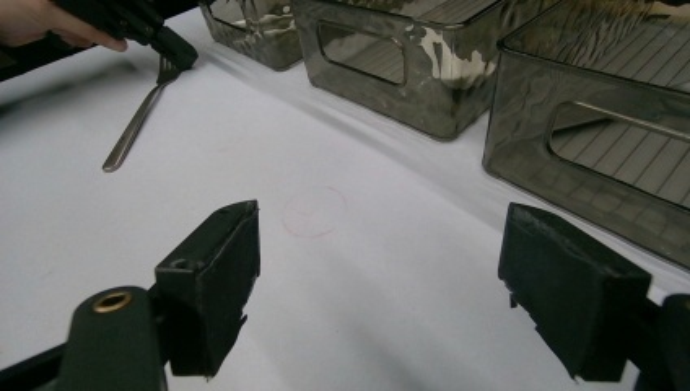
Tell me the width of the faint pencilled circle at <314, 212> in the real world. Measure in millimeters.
38 millimeters.
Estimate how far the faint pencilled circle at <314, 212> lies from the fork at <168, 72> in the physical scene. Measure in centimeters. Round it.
27 centimeters.
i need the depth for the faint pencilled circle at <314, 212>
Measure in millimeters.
211 millimeters.
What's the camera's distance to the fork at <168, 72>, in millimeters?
373 millimeters.
